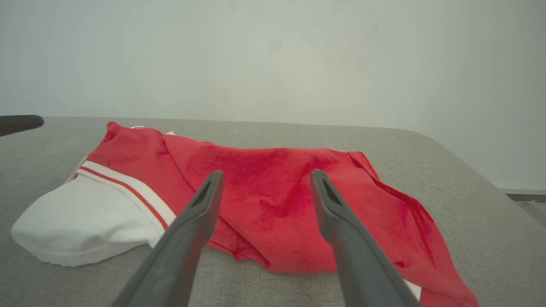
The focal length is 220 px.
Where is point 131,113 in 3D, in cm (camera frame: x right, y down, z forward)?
(-44.4, -12.6, 68.6)

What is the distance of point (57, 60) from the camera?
0.613 m

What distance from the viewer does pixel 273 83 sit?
0.636 metres

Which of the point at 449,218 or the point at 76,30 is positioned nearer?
the point at 449,218

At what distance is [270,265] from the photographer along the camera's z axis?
7.16 inches

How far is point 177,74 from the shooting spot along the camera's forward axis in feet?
2.068

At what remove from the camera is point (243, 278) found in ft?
0.593

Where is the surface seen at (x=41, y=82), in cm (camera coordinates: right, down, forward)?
(-70.3, -21.8, 64.3)

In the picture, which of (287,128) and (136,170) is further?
(287,128)

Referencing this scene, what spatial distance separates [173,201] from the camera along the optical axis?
0.197 m

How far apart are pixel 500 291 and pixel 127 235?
334mm

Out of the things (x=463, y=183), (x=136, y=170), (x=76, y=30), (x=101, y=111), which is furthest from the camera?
(x=101, y=111)

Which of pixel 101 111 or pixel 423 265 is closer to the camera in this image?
pixel 423 265

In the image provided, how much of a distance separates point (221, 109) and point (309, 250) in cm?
57.5

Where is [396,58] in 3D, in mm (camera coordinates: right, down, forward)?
(333, -256, 596)

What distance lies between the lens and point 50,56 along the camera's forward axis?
23.92 inches

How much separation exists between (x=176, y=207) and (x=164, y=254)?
141mm

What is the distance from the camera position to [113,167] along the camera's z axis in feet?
0.764

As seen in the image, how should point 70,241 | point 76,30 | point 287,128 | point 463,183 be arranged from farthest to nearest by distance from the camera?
point 76,30
point 287,128
point 463,183
point 70,241

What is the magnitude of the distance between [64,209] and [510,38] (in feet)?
3.181

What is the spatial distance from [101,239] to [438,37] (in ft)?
2.600

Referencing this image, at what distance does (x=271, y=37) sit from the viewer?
0.583 m
